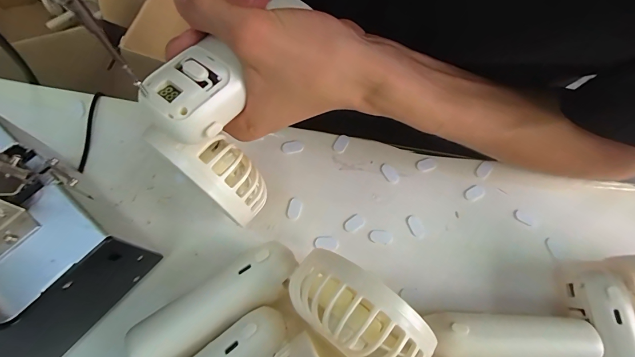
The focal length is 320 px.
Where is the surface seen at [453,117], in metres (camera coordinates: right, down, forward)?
(0.084, -0.037, 0.199)

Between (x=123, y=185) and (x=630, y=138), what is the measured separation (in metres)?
0.372

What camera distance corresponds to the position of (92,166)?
0.267 m

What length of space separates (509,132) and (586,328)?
0.134m

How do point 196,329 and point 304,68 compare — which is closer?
point 304,68

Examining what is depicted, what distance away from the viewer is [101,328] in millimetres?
228

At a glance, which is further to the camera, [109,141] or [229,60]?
[109,141]

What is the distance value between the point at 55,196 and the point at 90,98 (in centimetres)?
14.3

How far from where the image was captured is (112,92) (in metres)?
0.796

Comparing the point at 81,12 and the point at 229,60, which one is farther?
the point at 229,60

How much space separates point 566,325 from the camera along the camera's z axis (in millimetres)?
207

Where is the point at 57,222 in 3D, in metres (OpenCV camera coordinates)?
(-0.139, 0.024, 0.174)

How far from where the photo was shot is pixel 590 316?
0.210m

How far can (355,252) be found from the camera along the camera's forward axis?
0.833 feet

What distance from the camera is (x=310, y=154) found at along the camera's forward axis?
281mm

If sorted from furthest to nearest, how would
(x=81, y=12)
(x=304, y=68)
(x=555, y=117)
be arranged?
(x=555, y=117) → (x=304, y=68) → (x=81, y=12)

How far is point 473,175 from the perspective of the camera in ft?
0.918

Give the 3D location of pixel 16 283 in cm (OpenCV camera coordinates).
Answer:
(-14.7, 5.1, 15.8)

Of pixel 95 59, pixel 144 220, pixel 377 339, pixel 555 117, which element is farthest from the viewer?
pixel 95 59

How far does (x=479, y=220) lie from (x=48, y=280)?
0.288m

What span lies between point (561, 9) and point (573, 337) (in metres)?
0.223

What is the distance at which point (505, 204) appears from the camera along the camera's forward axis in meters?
0.273

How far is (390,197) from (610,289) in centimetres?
15.0
